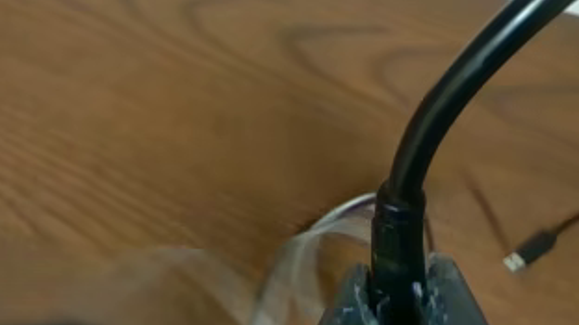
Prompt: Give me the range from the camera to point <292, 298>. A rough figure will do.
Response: ~49 cm

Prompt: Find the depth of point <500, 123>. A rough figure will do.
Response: ~49 cm

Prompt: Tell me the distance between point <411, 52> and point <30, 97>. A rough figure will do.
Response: ~37 cm

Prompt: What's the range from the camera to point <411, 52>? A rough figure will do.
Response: ~54 cm

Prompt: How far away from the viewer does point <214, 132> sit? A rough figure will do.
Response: ~56 cm

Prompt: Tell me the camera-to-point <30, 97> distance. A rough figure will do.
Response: ~62 cm

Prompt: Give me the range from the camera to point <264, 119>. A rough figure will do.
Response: ~55 cm

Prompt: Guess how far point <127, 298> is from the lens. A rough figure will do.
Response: ~53 cm

